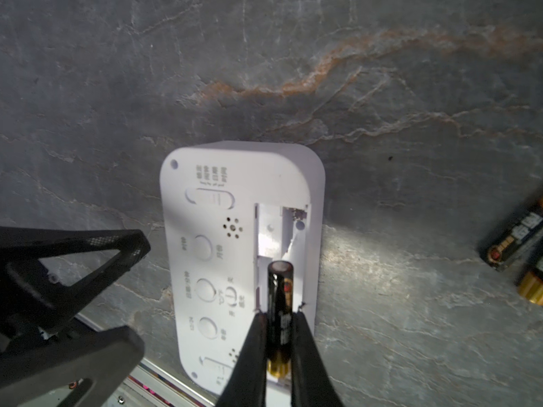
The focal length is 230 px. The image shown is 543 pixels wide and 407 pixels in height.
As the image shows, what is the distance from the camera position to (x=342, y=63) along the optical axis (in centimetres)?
11.3

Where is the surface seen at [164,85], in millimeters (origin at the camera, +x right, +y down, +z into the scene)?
(-71, -73, 151)

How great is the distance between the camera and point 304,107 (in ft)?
0.408

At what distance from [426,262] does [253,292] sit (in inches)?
3.74

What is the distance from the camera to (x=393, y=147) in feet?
0.377

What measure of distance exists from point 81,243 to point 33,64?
166 millimetres

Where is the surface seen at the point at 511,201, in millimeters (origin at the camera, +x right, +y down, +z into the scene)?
(113, -1, 105)

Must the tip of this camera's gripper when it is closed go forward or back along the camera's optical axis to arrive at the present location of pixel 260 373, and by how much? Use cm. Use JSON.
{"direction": "back", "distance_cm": 2.5}

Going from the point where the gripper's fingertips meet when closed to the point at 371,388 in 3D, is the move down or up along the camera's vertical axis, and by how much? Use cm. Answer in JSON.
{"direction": "down", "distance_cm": 6.9}

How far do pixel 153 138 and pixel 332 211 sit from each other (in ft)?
0.438

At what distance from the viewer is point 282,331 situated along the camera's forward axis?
85 mm

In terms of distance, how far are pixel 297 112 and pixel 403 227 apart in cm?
8.3

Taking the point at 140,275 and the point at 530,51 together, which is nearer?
the point at 530,51

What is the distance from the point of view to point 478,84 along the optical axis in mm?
97

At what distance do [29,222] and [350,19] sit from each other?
345 millimetres

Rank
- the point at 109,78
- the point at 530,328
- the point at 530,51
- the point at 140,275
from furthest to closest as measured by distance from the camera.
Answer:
the point at 140,275
the point at 109,78
the point at 530,328
the point at 530,51

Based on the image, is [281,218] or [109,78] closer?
[281,218]

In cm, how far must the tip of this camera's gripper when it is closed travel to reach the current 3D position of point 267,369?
1.4

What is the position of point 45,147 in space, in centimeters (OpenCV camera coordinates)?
(-20.5, -4.8, 21.0)

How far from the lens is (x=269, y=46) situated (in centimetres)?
12.2

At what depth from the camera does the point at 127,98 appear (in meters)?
0.164

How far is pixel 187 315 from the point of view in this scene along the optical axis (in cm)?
12.8

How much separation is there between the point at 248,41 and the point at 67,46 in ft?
0.487

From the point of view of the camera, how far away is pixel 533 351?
11.8 centimetres

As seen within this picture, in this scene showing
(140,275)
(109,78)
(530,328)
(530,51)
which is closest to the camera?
(530,51)

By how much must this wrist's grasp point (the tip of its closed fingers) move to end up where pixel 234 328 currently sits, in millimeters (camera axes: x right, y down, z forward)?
(-21, 11, 22)
